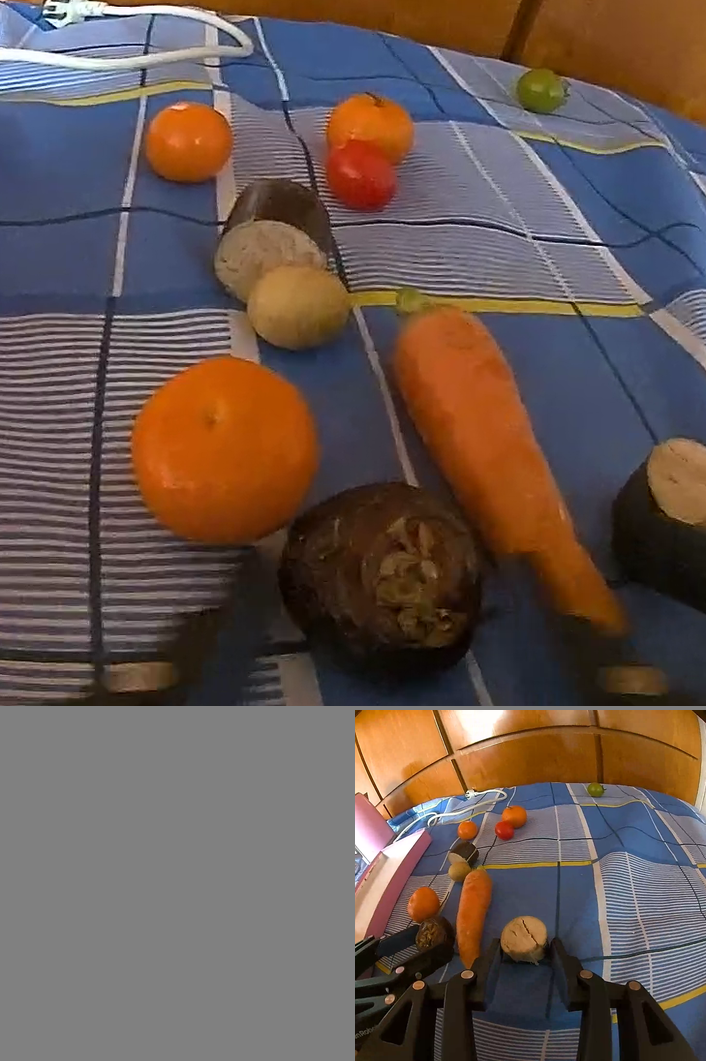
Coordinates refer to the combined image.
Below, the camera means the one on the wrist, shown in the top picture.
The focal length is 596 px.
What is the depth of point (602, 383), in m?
0.20
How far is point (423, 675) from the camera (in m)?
0.11
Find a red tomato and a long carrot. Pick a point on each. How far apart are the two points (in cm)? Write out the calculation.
Red tomato: pixel (361, 175), depth ~ 22.5 cm
Long carrot: pixel (478, 440), depth ~ 14.3 cm
Difference across the image ~ 10.5 cm
Depth difference = 22.5 - 14.3 = 8.2 cm
Total distance = sqrt(difference across the image**2 + depth difference**2) = sqrt(10.5**2 + 8.2**2) = 13.3 cm
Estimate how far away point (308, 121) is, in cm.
27.3
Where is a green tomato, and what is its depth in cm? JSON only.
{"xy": [542, 88], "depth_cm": 35.3}
